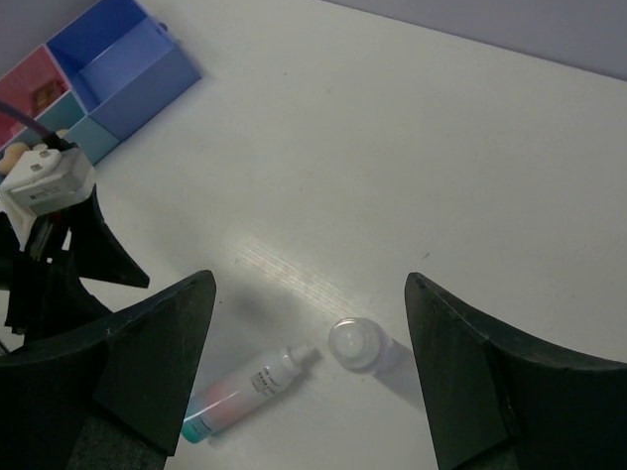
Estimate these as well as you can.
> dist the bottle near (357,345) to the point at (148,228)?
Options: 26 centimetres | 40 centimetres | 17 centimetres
40 centimetres
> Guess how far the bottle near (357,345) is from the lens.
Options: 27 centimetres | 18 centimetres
27 centimetres
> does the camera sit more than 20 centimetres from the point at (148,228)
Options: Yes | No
Yes
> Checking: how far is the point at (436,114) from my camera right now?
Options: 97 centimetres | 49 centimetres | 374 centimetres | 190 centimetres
49 centimetres
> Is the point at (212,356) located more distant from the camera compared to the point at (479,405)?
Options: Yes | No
Yes
